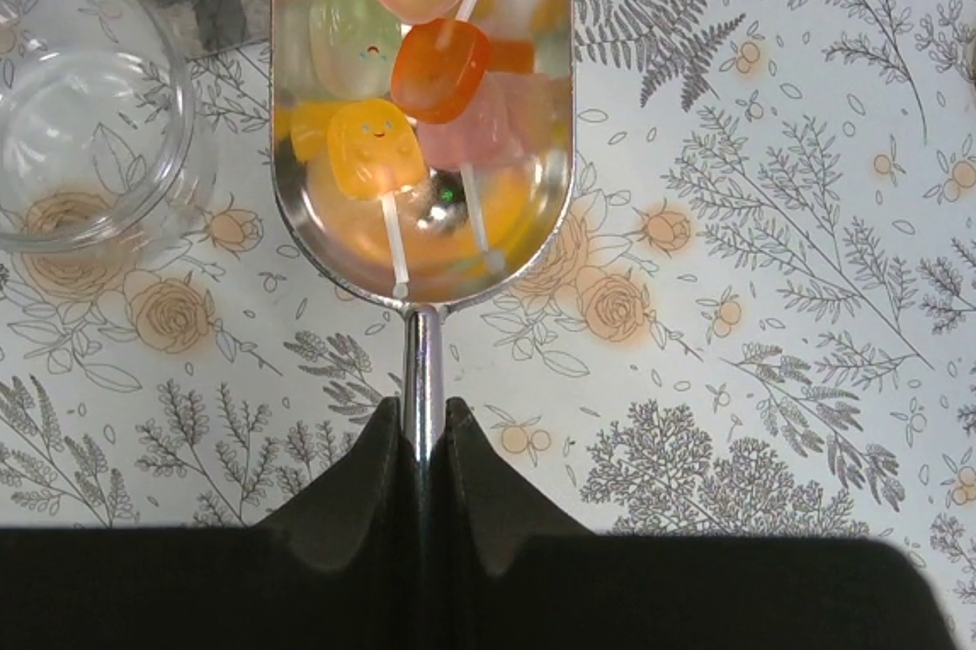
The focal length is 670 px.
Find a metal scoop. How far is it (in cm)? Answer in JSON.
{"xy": [456, 267], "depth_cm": 12.4}
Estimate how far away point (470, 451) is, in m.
0.109
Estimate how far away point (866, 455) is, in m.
0.293
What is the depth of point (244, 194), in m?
0.247
